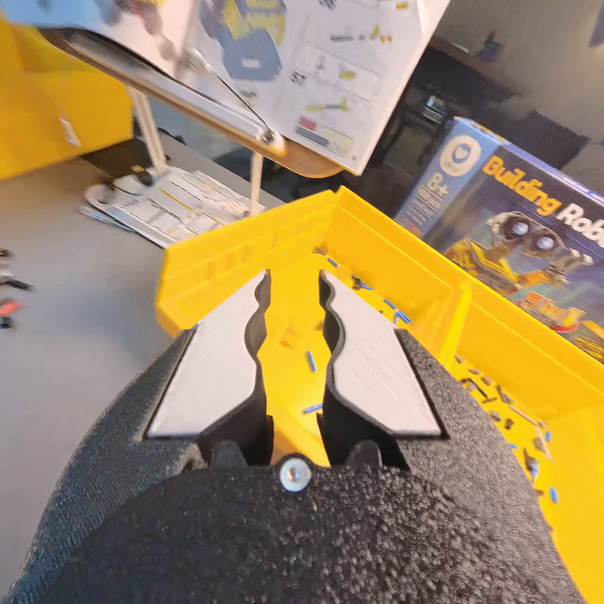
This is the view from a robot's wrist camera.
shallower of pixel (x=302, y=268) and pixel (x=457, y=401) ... Pixel (x=457, y=401)
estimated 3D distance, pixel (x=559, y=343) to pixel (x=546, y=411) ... 10.4 centimetres
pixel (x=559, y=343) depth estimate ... 32.0 centimetres
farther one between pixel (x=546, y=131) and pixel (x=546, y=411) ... Pixel (x=546, y=131)
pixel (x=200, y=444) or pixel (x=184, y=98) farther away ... Pixel (x=184, y=98)
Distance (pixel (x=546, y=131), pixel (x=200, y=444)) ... 207.8 centimetres
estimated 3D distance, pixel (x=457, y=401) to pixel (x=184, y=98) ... 29.2 centimetres
